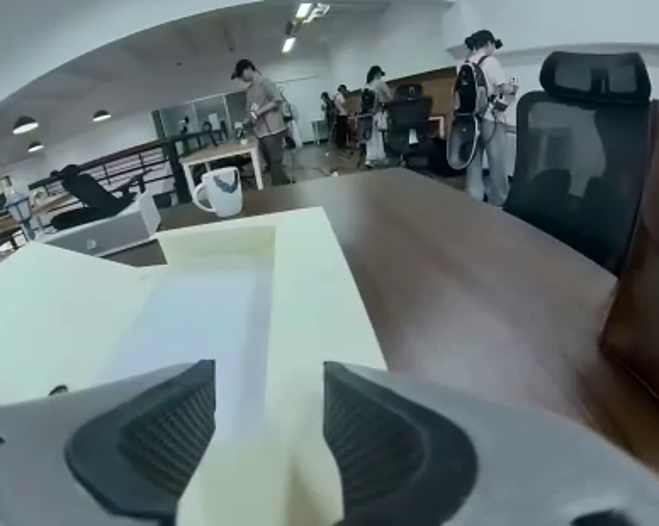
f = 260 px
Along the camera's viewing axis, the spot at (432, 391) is 3.2 in out.
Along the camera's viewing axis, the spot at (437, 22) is 97.7 in out.
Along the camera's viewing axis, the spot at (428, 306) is 9.4 in out.
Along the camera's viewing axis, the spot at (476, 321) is 8.6 in out.
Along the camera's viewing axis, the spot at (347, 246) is 13.5 in out.
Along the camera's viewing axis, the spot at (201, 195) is 18.0 in out.
